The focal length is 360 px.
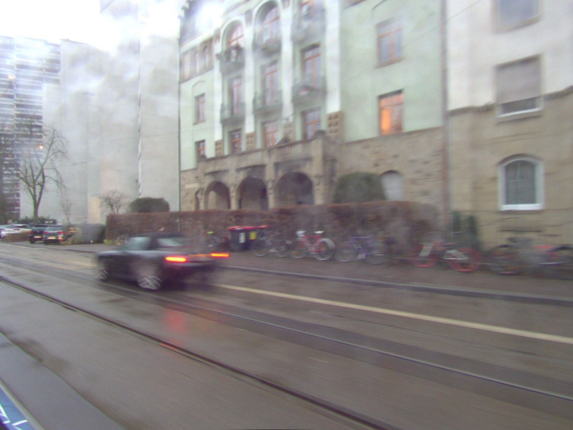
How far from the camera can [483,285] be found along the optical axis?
896 cm

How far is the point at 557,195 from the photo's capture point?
13.3m

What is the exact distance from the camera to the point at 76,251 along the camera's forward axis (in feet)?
64.8

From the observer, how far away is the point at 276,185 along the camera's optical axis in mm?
19180

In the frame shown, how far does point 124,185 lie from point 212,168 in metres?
20.8

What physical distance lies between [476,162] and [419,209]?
14.3 feet

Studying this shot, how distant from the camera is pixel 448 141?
1547 centimetres

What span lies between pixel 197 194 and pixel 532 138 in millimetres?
20768

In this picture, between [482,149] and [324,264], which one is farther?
[482,149]

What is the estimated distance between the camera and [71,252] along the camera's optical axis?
19.5m

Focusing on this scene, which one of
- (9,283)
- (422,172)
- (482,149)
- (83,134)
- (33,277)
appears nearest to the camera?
(9,283)

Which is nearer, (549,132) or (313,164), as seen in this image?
(549,132)

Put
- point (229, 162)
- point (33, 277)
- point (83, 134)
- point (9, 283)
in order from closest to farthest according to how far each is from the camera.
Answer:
1. point (9, 283)
2. point (33, 277)
3. point (229, 162)
4. point (83, 134)

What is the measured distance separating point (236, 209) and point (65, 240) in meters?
14.2

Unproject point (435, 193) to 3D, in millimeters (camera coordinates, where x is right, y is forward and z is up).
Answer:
(6498, 15859, 903)

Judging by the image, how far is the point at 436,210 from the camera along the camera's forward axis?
1362 centimetres

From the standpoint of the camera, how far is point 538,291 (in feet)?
27.8

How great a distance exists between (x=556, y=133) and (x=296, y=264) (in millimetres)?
10577

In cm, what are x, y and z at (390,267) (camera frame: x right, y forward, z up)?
(304, 1058, -150)

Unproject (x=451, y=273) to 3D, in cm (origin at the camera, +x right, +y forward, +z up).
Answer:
(421, 932, -146)

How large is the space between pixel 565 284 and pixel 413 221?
4.73 m

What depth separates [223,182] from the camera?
71.3 feet

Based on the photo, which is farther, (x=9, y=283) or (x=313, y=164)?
(x=313, y=164)
